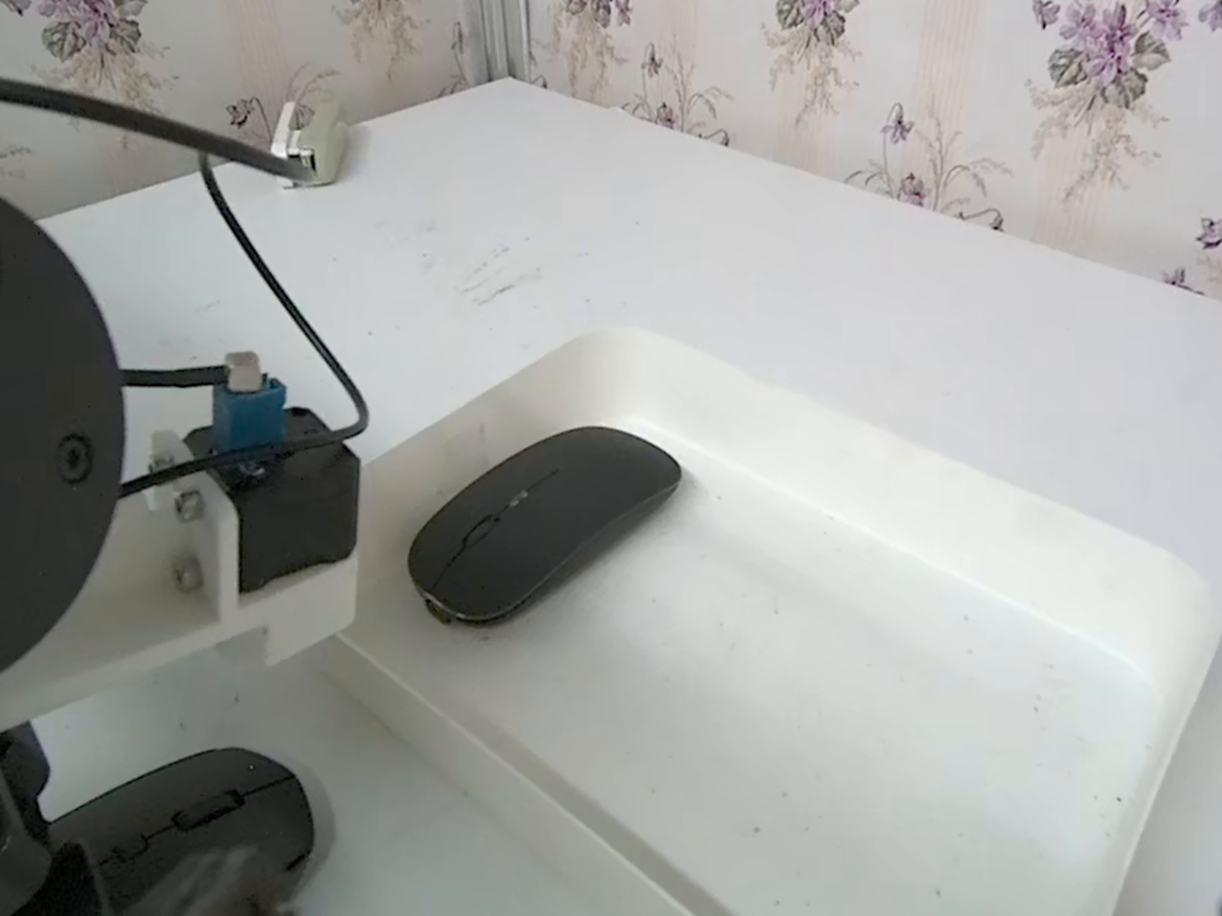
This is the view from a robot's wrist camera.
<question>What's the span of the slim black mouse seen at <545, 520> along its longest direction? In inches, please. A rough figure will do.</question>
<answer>4 in.</answer>
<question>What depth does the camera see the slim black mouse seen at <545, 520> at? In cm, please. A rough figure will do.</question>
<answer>37 cm.</answer>
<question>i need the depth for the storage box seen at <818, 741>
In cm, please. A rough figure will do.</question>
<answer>31 cm.</answer>
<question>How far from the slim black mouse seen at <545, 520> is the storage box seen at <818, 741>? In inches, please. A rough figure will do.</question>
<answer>5 in.</answer>
